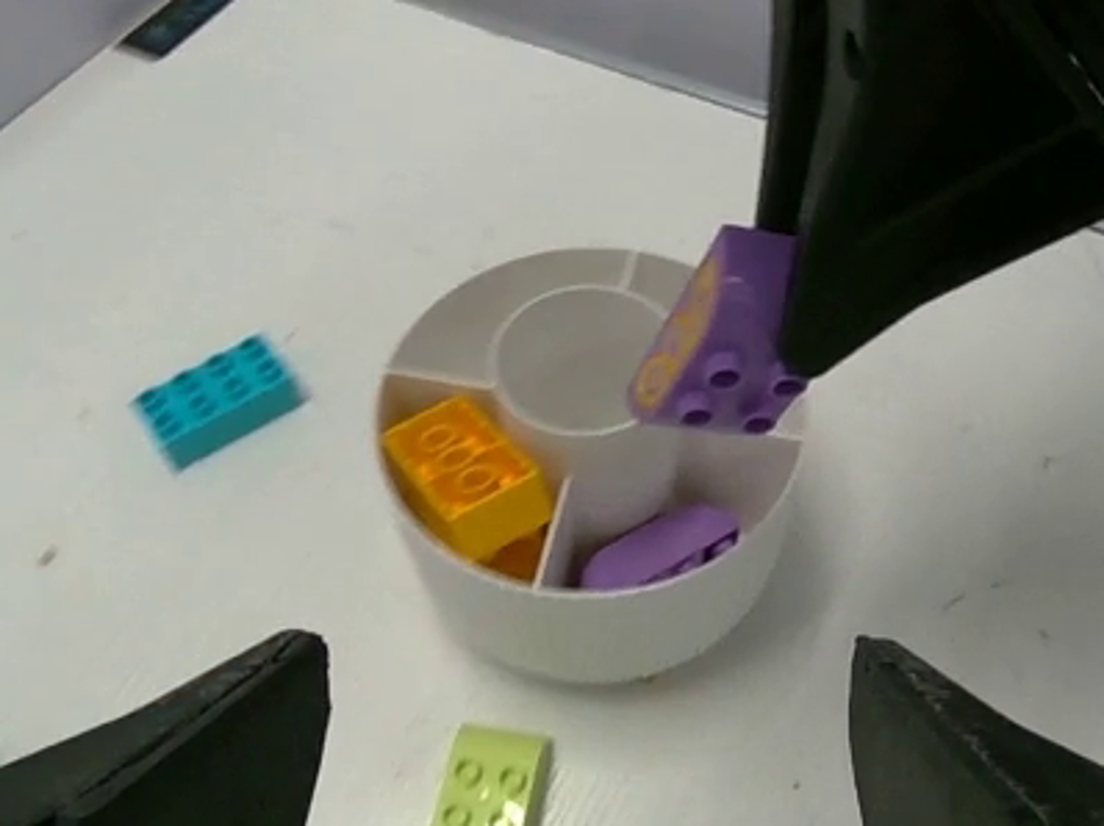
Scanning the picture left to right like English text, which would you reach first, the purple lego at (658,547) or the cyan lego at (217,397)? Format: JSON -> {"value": "the cyan lego"}
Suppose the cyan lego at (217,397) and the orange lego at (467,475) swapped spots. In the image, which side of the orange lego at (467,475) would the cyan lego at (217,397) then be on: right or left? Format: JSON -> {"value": "right"}
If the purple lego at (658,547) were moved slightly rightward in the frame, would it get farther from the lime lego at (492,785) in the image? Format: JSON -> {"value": "yes"}
